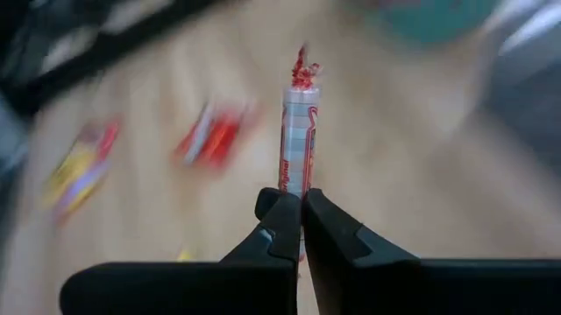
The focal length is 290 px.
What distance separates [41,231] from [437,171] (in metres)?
0.447

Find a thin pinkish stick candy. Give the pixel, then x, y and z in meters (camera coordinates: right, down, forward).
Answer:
(298, 131), at (0.007, -0.009, 0.102)

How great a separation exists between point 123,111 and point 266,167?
26.1cm

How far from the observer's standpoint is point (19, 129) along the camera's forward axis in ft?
1.552

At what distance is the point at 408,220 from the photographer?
0.228 meters

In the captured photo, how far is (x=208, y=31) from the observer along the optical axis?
450mm

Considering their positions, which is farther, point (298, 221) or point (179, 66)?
point (179, 66)

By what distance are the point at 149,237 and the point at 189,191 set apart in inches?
2.44

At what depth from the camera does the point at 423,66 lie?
29.3 cm

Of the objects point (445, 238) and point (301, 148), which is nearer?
point (301, 148)

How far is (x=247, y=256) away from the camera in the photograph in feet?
0.194

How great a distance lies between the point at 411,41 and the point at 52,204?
0.471m

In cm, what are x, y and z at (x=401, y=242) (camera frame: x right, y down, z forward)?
(9.5, 6.7, 22.2)

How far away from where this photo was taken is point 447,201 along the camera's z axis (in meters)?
0.225

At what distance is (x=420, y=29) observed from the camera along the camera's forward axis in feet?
0.893

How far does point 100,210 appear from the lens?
33.6 centimetres

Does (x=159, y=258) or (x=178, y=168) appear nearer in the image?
(x=159, y=258)

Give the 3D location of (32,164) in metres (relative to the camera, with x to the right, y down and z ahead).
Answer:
(-0.366, 0.013, 0.422)
